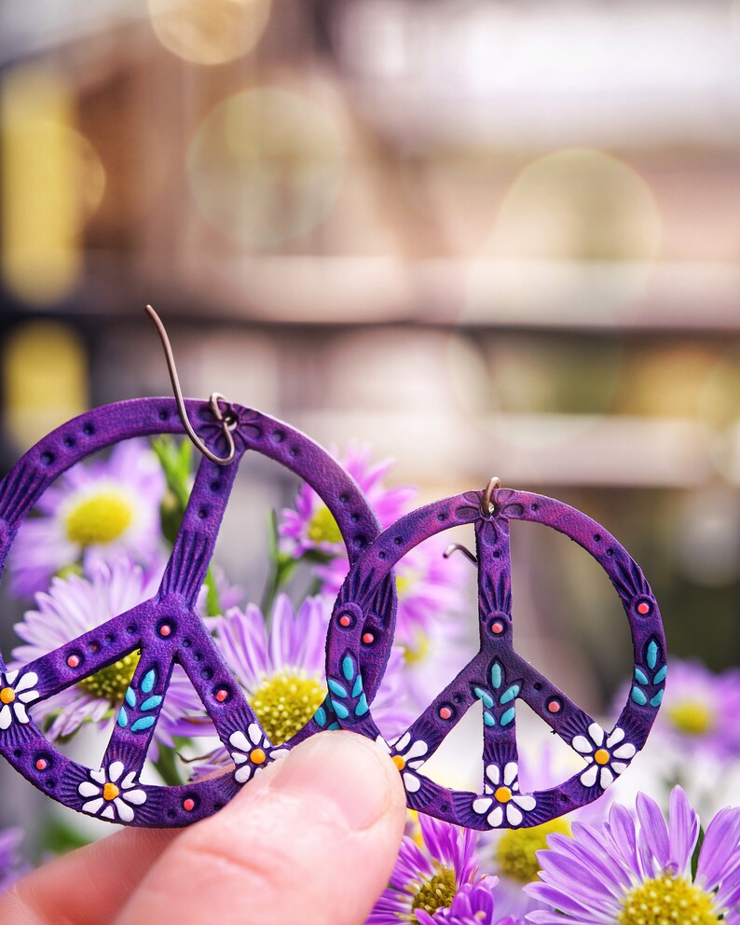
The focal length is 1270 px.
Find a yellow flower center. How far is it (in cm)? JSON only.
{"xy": [526, 849], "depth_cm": 18.8}
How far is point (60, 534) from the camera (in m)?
0.224
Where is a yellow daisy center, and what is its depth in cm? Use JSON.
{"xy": [286, 703], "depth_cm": 17.7}
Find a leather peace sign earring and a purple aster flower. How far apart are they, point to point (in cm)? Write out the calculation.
Leather peace sign earring: pixel (497, 664), depth ~ 16.5 cm
Purple aster flower: pixel (79, 618), depth ~ 18.0 cm
Difference in the image plane ~ 5.8 cm
Depth difference = 18.0 - 16.5 = 1.5 cm
Distance = sqrt(difference in the image plane**2 + depth difference**2) = sqrt(5.8**2 + 1.5**2) = 6.0 cm
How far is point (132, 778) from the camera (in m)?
0.166
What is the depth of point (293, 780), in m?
0.159
